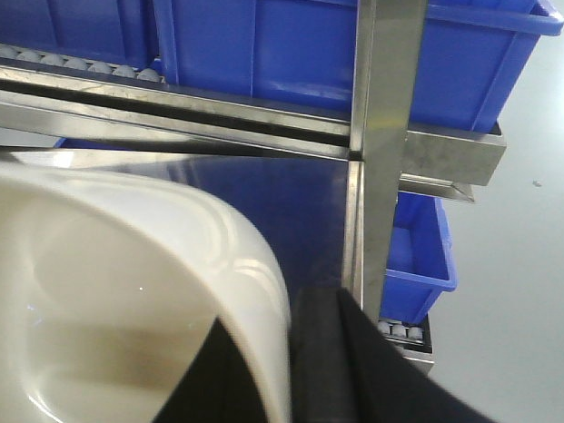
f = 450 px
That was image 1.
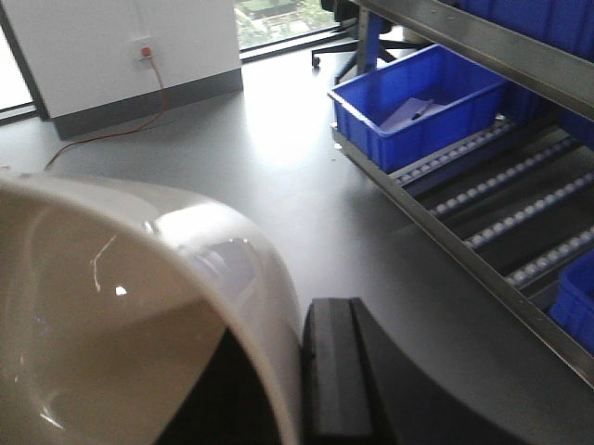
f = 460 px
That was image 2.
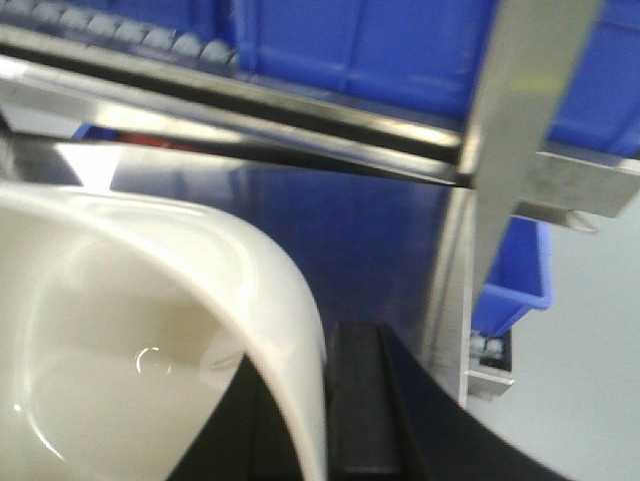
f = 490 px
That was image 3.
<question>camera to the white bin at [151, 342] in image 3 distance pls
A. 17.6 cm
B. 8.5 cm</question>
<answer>A. 17.6 cm</answer>
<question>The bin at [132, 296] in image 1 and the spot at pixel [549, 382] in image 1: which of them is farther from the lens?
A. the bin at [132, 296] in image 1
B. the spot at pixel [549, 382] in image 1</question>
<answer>B. the spot at pixel [549, 382] in image 1</answer>
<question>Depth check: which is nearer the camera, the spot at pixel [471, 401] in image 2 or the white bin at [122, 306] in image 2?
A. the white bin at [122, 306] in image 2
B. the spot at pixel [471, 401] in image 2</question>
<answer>A. the white bin at [122, 306] in image 2</answer>
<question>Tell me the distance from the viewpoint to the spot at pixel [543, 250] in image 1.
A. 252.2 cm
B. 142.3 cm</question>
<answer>B. 142.3 cm</answer>
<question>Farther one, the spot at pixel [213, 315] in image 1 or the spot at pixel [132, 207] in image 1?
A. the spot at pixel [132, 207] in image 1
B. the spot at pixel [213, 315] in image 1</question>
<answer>B. the spot at pixel [213, 315] in image 1</answer>
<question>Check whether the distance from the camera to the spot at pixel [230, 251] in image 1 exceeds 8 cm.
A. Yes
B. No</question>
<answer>A. Yes</answer>
